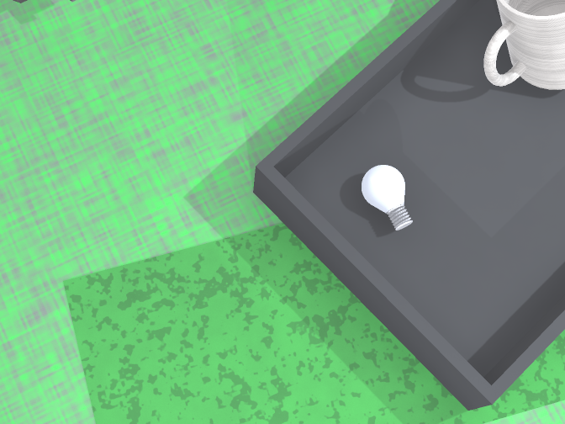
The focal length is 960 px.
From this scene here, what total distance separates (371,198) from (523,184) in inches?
5.66

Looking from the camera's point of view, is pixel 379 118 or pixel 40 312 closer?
pixel 40 312

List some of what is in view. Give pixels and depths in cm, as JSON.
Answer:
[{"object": "mug", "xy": [551, 42], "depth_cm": 78.8}, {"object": "bulb", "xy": [387, 193], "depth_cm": 81.0}]

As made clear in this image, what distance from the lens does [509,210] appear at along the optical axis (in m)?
0.848

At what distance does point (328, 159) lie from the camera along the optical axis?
2.792ft

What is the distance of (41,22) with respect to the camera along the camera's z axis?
0.874m

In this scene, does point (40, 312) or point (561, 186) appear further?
point (561, 186)

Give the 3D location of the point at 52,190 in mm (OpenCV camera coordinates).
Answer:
(-201, -19, 833)

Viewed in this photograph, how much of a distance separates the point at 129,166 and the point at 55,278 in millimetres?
118

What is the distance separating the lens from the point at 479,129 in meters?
0.867

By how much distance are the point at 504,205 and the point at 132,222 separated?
1.073 ft

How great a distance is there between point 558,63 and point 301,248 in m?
0.268

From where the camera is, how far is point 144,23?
0.880 m

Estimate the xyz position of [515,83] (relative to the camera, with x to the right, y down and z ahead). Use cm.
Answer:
(21.3, -11.7, 88.0)

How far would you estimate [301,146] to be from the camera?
2.609 ft

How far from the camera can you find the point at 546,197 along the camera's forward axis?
0.853m

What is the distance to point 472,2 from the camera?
879 millimetres
